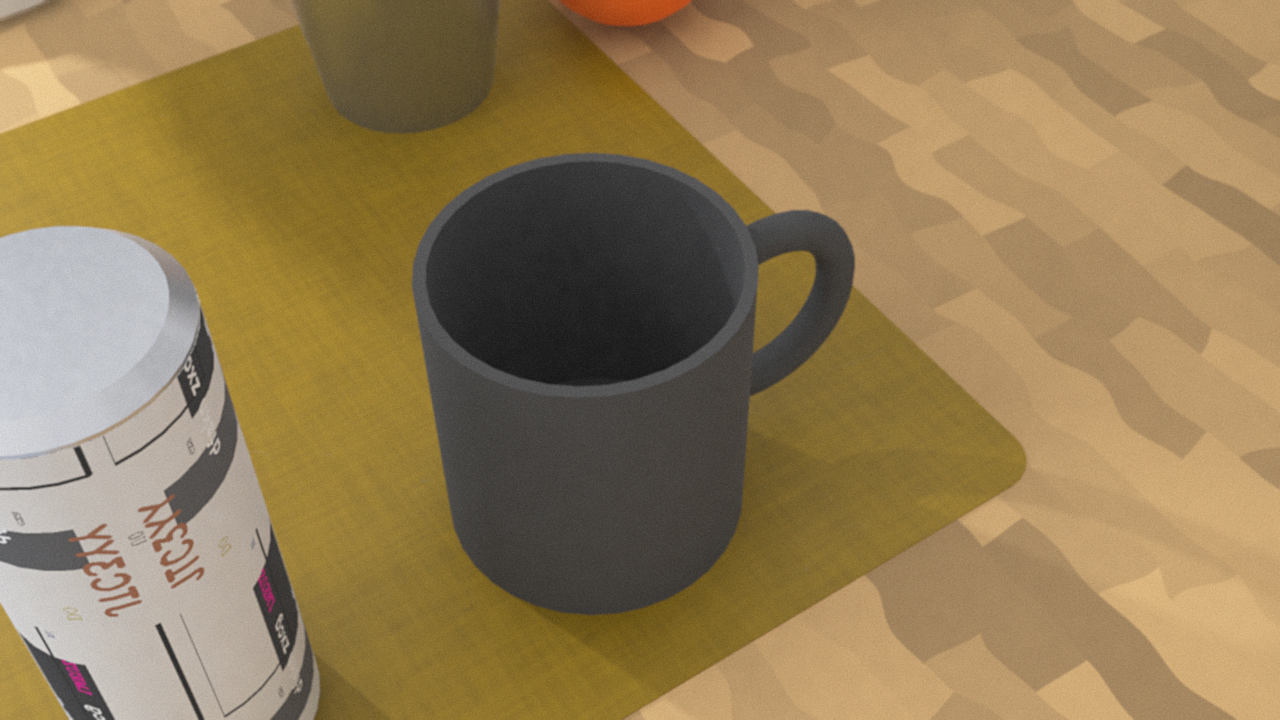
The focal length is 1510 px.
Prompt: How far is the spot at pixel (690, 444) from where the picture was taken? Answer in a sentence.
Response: Measured from the camera, the spot at pixel (690, 444) is 13.1 inches away.

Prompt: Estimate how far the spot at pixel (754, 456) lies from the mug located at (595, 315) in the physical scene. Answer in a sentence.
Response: The mug located at (595, 315) and the spot at pixel (754, 456) sit about 2.2 inches from each other.

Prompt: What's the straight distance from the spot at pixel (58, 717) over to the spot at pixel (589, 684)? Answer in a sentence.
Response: The actual distance between the spot at pixel (58, 717) and the spot at pixel (589, 684) is close to 4.9 inches.

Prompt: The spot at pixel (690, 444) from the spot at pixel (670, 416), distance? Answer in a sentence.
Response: The estimated distance from the spot at pixel (670, 416) to the spot at pixel (690, 444) is 0.6 inches.

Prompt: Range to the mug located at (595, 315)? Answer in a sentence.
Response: From the lens, the mug located at (595, 315) is about 15.7 inches away.

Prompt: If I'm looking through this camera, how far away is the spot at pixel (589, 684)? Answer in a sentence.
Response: Seen from the camera, the spot at pixel (589, 684) lies at a depth of 14.1 inches.

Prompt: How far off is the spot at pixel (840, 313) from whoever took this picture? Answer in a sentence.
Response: The camera's distance to the spot at pixel (840, 313) comes out to 15.3 inches.

